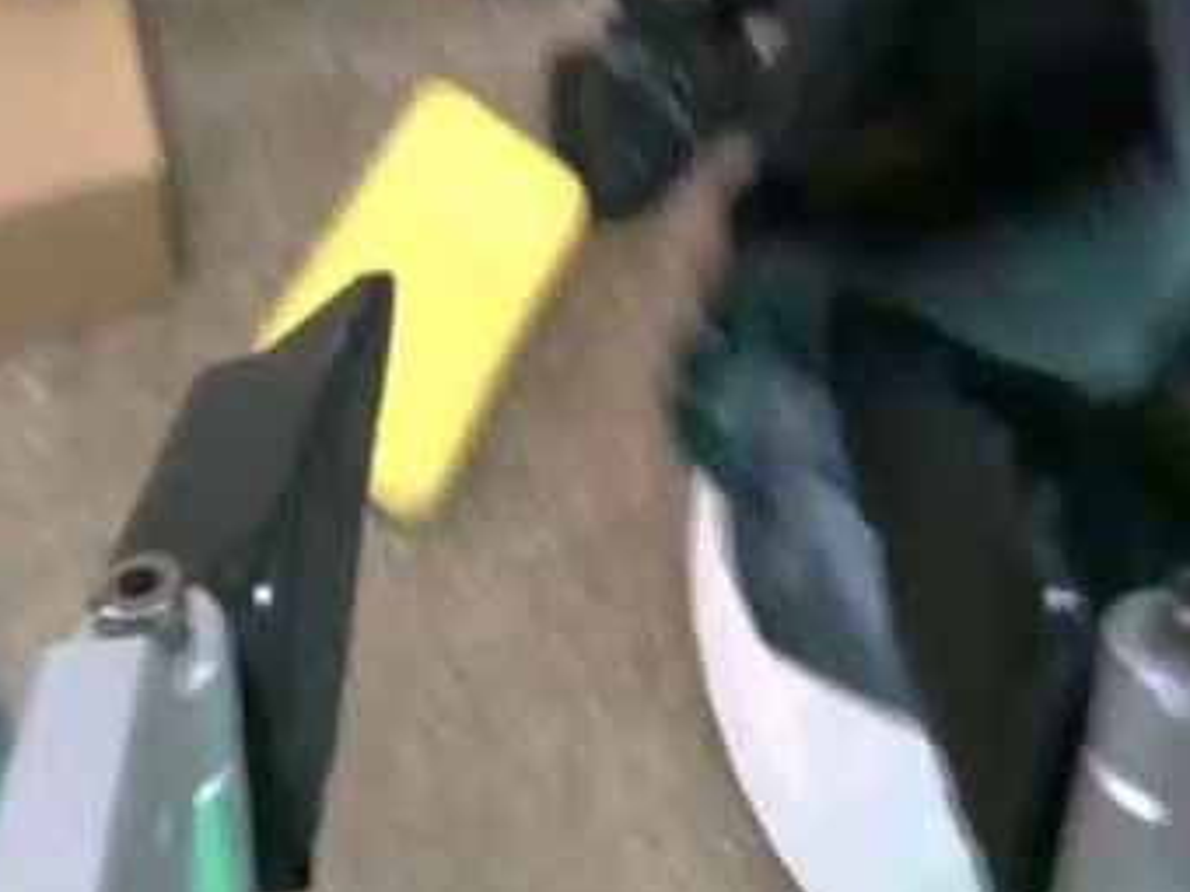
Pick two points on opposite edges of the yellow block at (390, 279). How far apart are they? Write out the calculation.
Physical size ≈ 7.0 cm
Opposite edges: (321, 235), (512, 358)
Size in pixels = √((512 − 321)² + (358 − 235)²) = 227 px
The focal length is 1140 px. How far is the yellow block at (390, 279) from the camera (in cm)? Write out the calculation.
Distance from the camera = focal length × physical size ÷ size in pixels = 1140 × 7.0 ÷ 227 = 35.2 cm
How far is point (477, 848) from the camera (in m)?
0.333
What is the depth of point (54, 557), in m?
0.345
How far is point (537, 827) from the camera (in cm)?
33.8
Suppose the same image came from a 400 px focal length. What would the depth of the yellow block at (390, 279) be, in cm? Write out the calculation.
Distance from the camera = focal length × physical size ÷ size in pixels = 400 × 7.0 ÷ 227 = 12.3 cm
